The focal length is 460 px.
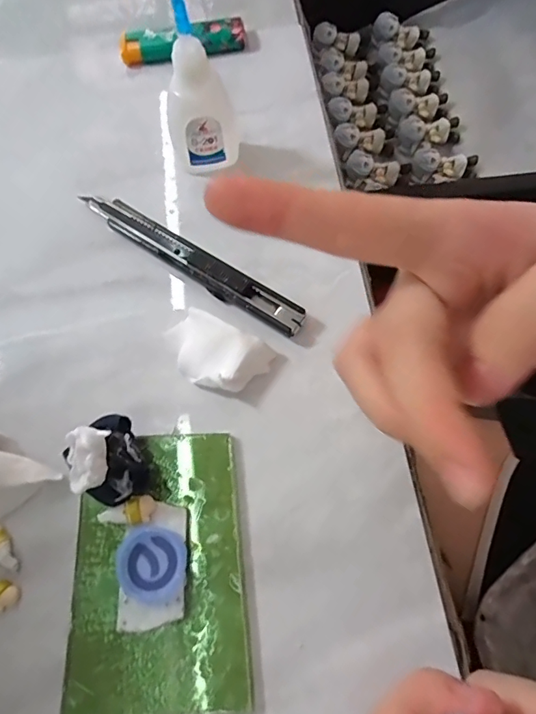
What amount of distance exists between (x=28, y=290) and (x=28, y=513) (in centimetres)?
11.3

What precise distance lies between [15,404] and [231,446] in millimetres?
103

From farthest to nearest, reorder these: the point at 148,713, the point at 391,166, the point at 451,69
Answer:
the point at 451,69
the point at 391,166
the point at 148,713

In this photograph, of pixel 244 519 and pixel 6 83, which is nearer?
pixel 244 519

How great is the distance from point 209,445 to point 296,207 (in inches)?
4.49

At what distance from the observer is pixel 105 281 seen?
0.240 meters

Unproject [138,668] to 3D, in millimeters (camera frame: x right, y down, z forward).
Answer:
(-48, 115, 171)

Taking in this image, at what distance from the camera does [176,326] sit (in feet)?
0.740

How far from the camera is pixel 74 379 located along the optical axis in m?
0.221

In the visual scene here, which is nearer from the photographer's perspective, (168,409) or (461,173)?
(168,409)

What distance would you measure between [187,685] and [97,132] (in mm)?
290

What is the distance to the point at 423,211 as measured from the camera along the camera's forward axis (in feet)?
0.445

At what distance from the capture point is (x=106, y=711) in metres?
0.167

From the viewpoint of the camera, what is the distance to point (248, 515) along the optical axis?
19.2 cm

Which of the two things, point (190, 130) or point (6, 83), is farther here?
point (6, 83)

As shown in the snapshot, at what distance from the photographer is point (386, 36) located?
19.97 inches

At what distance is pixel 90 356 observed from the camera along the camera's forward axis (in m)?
0.226

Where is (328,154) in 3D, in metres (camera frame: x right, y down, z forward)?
(0.035, -0.116, 0.264)

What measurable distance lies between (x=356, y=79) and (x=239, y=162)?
0.316m

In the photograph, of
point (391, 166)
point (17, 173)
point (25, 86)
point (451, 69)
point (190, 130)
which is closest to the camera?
point (190, 130)

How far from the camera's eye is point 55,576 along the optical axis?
0.616 ft

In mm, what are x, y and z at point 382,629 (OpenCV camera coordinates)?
(43, 103, 175)

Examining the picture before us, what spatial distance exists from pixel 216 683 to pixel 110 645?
0.138 feet
